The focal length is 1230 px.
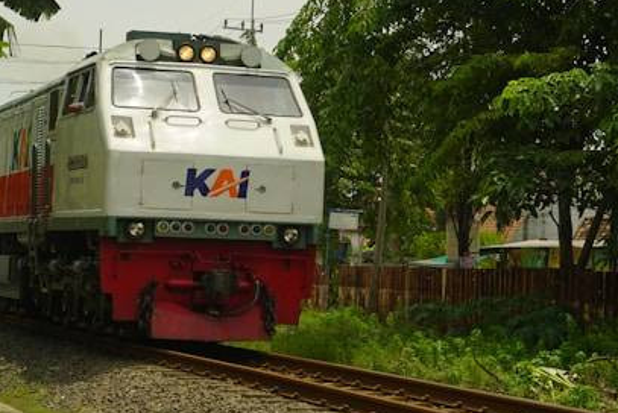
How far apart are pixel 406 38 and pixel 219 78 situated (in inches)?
210

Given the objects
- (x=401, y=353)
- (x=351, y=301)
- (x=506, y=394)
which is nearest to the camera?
(x=506, y=394)

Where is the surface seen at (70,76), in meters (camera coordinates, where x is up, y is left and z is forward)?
(1.57, 2.89, 14.78)

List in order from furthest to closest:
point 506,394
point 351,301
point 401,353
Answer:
point 351,301
point 401,353
point 506,394

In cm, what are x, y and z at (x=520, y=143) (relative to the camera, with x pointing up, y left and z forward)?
(86, -288, 1691)

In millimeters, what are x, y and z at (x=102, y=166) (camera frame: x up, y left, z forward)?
(428, 2201, 13032)

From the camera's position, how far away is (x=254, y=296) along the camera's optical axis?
13.7 meters

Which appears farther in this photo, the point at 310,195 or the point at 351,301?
the point at 351,301

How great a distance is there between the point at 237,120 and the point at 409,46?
19.0ft

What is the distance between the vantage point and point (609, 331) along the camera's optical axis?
15.6 meters

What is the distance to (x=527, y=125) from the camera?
1573 cm

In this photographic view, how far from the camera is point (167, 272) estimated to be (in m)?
13.4

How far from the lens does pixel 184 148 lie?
13.2 m

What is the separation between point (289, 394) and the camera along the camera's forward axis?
11.2m

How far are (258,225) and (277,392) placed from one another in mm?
2675

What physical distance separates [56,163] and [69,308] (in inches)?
86.7

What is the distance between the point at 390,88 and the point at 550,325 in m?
4.81

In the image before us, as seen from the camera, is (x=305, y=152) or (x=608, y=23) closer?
(x=305, y=152)

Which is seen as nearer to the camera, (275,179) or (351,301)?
(275,179)

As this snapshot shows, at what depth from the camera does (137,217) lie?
1295cm

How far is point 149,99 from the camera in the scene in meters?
13.6

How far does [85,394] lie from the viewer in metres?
11.5

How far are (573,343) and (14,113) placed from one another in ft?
28.3
